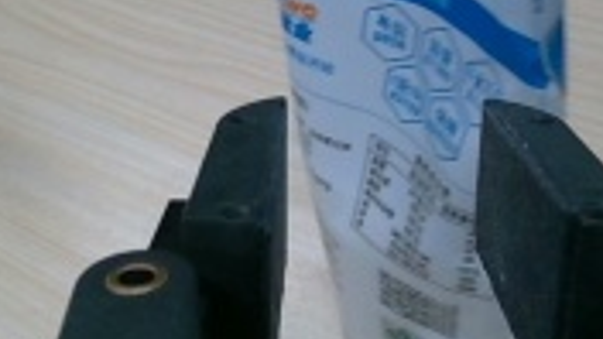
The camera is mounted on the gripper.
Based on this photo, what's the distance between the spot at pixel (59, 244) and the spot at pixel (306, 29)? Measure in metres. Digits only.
0.180

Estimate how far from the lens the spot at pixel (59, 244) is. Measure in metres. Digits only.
0.297

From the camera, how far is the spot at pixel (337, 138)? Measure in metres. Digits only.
0.167

